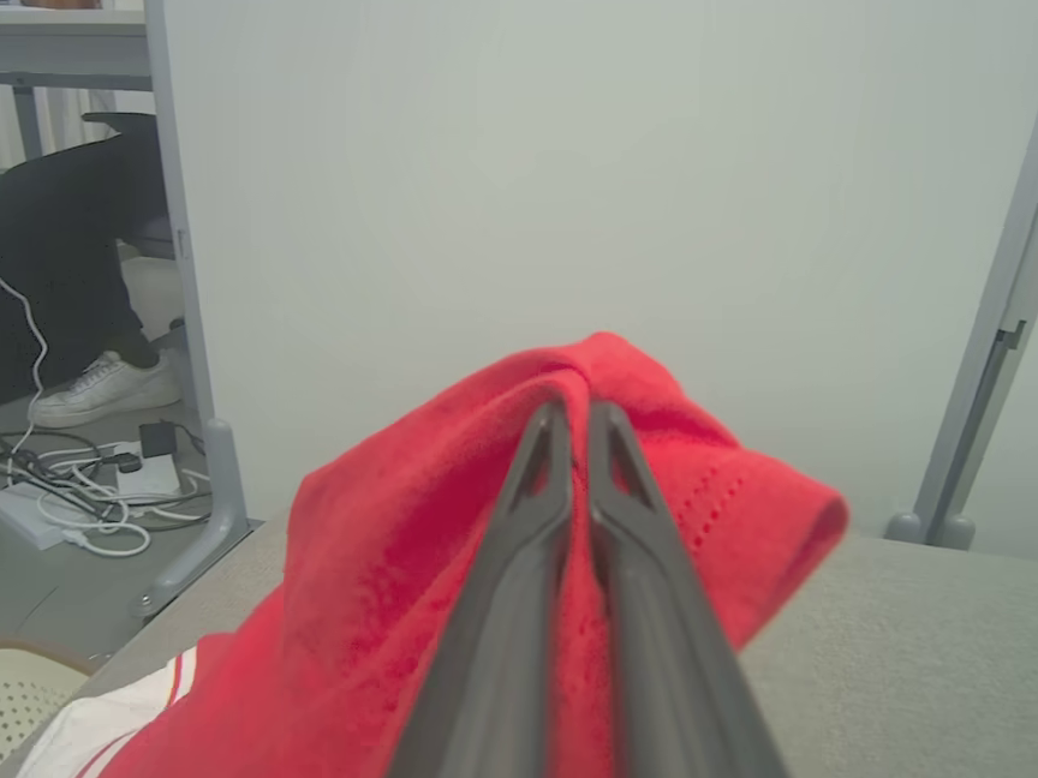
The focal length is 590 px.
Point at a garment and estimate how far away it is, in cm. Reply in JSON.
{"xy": [76, 197], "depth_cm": 125.2}
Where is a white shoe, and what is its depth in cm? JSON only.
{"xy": [118, 385], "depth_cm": 137.6}
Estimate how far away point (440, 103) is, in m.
0.661
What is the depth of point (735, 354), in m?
0.717
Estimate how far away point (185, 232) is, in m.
0.738
